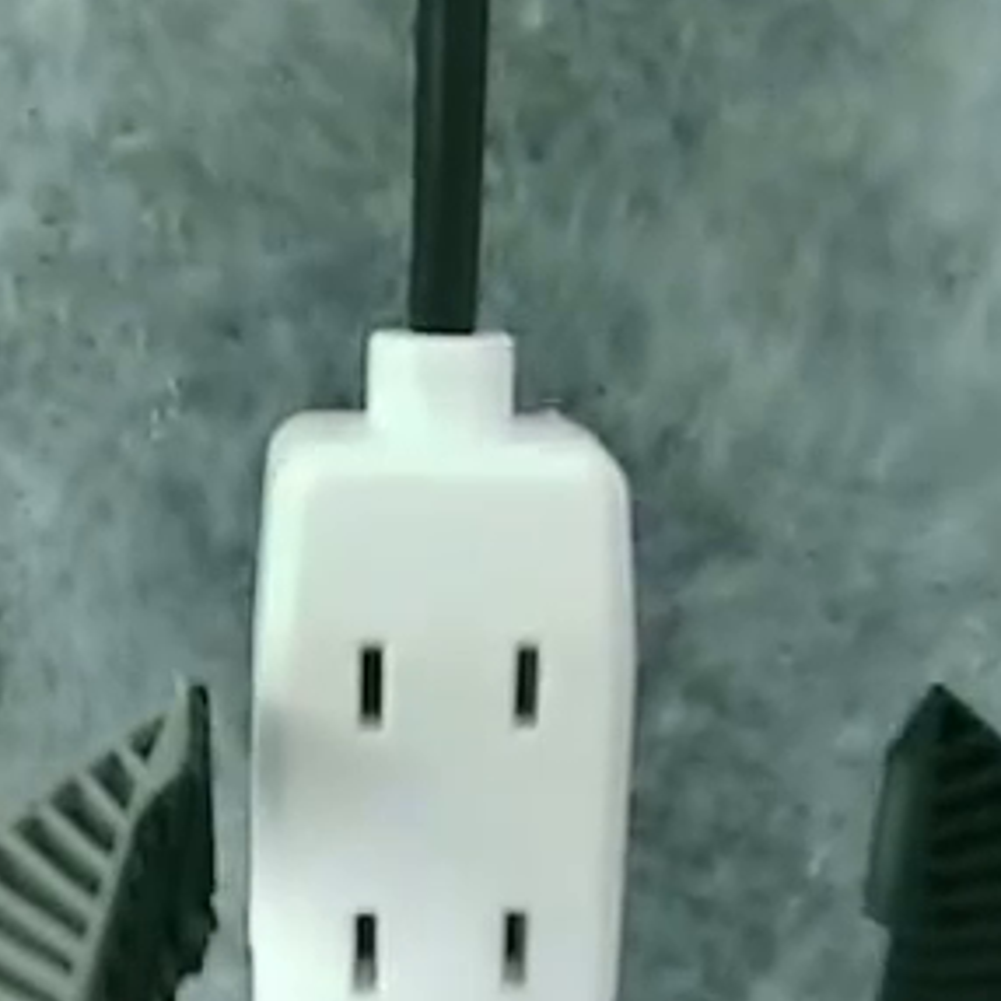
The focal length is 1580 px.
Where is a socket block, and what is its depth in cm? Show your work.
Pixel: (442, 666)
Opposite edges: (252, 685), (630, 693)
Apparent span = √((630 − 252)² + (693 − 685)²) = 378 px
Actual span ≈ 2.9 cm
Distance = focal length × actual span / apparent span = 1580 × 2.9 / 378 = 12.1 cm
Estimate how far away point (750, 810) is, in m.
0.15
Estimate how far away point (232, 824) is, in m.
0.14
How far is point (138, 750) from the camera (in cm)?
11.7
